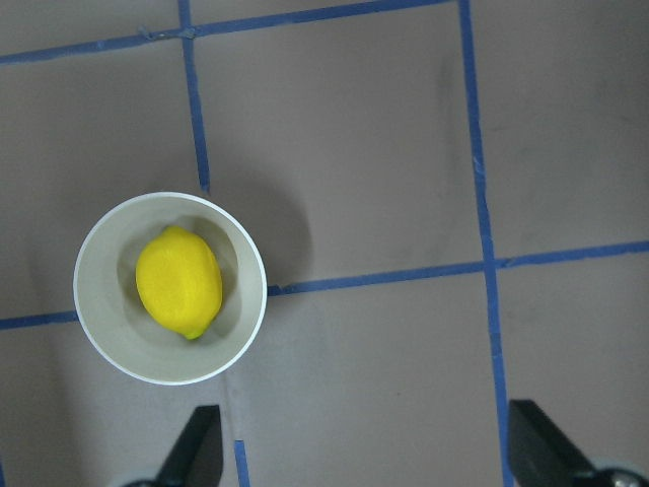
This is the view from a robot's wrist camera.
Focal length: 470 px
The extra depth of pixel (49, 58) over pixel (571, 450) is 30.7 cm.
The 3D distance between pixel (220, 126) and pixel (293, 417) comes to 27.5 cm.
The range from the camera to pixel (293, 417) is 43.9 cm.
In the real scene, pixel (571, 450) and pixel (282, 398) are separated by 35.2 cm, point to point.
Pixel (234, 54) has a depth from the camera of 41.5 cm.
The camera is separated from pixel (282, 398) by 43.8 cm.
